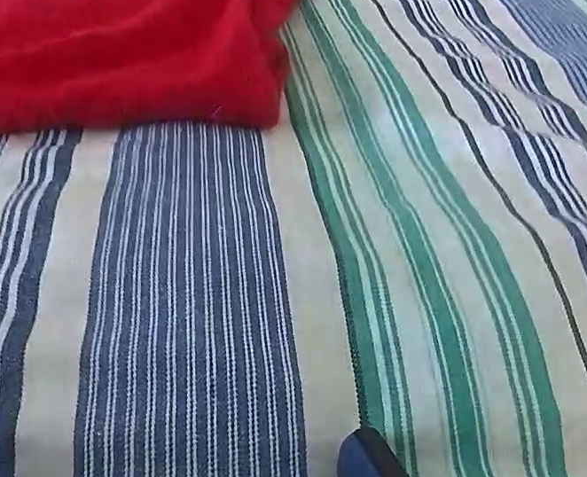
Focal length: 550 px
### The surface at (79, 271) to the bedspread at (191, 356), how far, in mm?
About 43 mm, straight-line.

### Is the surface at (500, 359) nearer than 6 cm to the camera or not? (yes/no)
No.

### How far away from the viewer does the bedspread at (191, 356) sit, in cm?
It's about 12.3 cm away.

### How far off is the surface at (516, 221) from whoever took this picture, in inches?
About 6.0 in.

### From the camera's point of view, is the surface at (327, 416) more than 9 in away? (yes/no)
No.

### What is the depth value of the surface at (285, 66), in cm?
That's 21.1 cm.

